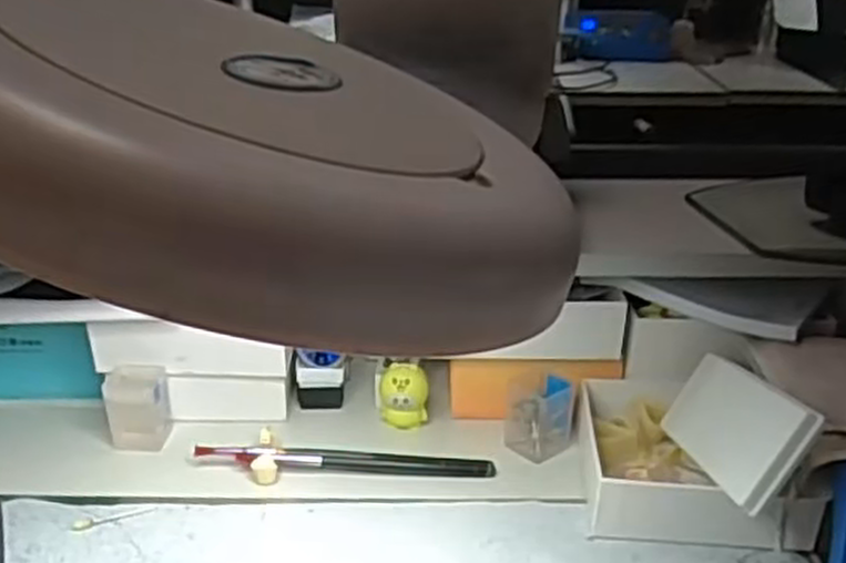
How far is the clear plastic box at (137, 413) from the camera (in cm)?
60.3
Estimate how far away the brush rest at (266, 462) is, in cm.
57.8
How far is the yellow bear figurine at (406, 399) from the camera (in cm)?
61.7
